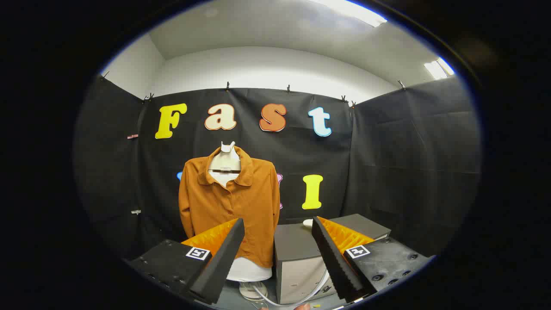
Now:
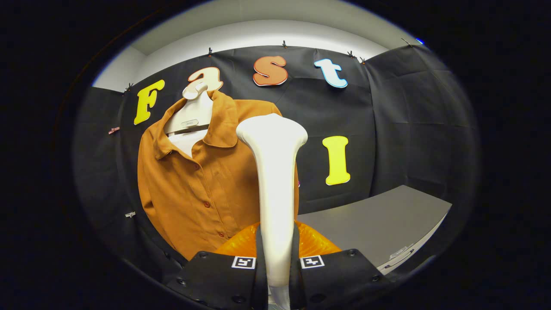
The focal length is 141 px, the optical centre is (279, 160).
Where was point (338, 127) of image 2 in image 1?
[317, 167]
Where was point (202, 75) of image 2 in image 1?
[220, 110]
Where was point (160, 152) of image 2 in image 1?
[206, 181]
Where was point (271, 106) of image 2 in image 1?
[270, 165]
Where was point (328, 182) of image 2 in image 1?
[303, 207]
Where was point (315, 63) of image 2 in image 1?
[309, 112]
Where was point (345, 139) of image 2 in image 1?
[320, 177]
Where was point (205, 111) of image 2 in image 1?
[234, 162]
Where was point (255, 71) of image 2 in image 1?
[261, 117]
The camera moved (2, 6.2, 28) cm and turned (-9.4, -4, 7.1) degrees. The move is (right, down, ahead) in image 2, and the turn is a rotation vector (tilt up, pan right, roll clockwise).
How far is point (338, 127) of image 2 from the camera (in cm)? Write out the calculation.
In image 1: (317, 167)
Lens distortion: too large to triangulate
Depth: about 70.0 cm
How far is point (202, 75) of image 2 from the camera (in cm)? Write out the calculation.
In image 1: (220, 110)
Lens distortion: too large to triangulate
Depth: about 58.0 cm
